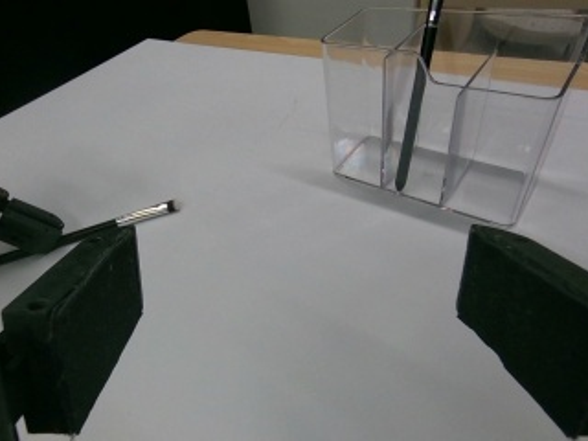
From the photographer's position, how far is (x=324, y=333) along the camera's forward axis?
21.3 cm

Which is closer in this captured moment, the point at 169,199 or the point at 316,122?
the point at 169,199

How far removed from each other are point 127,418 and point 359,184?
0.683 ft

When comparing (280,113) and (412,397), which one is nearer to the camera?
(412,397)

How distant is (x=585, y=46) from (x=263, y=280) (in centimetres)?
20.5

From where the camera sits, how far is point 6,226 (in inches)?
10.31

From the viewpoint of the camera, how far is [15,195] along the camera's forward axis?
35.0 cm

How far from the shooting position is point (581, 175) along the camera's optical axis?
273 millimetres

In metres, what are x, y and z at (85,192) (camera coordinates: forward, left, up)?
(0.340, 0.185, 0.025)

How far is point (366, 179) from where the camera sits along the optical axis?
0.291 metres

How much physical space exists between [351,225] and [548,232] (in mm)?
113

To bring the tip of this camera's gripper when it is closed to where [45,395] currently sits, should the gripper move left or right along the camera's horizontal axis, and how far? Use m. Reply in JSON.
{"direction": "left", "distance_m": 0.040}

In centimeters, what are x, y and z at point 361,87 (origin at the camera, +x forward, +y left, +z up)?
(24.2, -4.0, 8.0)

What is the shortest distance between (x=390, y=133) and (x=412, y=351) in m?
0.129

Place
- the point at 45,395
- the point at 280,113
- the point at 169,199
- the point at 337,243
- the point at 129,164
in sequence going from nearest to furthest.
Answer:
the point at 45,395 < the point at 337,243 < the point at 169,199 < the point at 129,164 < the point at 280,113

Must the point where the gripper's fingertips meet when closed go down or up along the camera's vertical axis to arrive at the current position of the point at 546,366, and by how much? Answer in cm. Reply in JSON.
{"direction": "down", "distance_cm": 2.1}

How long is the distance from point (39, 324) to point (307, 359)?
0.163 meters

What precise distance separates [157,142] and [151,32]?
127.8cm

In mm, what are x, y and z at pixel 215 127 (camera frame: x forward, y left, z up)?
(387, 77, 91)

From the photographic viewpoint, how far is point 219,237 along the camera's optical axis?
27.6 centimetres

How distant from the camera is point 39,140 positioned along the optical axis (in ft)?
1.394

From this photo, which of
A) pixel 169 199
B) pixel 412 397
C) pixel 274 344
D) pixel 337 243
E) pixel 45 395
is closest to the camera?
pixel 45 395

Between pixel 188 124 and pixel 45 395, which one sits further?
pixel 188 124

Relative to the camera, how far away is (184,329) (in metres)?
0.225

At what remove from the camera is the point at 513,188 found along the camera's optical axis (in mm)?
230

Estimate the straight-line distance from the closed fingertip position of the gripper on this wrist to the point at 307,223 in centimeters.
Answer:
16.2

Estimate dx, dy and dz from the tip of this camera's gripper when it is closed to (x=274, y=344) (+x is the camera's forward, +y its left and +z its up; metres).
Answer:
(0.099, 0.011, -0.059)
